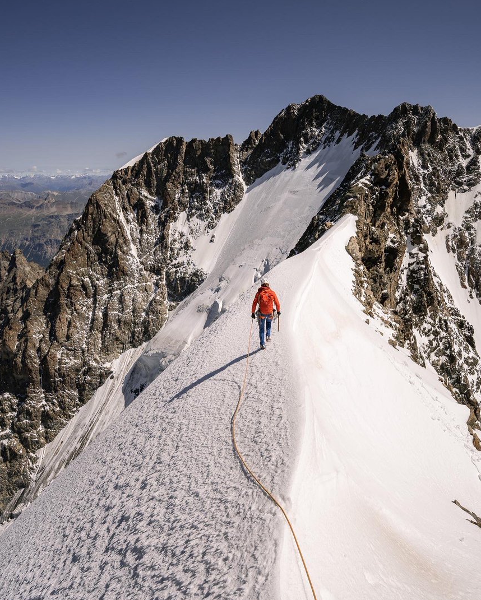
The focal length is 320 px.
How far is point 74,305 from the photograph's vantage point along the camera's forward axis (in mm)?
65705

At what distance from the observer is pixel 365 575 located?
4.39 meters

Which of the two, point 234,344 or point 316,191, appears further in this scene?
point 316,191

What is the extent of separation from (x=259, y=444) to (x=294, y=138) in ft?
280

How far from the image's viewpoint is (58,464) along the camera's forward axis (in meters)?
52.7

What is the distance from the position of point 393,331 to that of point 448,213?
59.1 m

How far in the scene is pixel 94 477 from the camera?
762 centimetres

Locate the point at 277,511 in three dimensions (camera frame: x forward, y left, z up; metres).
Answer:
(4.72, -0.56, -3.17)

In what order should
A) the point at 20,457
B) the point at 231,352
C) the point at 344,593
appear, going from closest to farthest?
the point at 344,593 < the point at 231,352 < the point at 20,457

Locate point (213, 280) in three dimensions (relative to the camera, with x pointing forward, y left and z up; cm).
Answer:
(6578, 548, 384)

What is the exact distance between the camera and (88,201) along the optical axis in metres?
72.7

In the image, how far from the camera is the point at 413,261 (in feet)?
119

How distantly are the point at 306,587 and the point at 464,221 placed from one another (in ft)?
250

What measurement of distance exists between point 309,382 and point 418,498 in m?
3.78

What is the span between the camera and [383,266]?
89.1 feet

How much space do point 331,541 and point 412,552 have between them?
5.99 feet

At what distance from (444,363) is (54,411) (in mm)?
64869

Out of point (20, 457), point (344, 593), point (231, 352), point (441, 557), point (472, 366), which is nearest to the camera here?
point (344, 593)

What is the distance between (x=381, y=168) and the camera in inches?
1224

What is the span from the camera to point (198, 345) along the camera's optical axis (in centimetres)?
1177

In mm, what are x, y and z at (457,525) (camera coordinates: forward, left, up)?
(7384, -5174, -5365)

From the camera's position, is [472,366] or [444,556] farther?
[472,366]
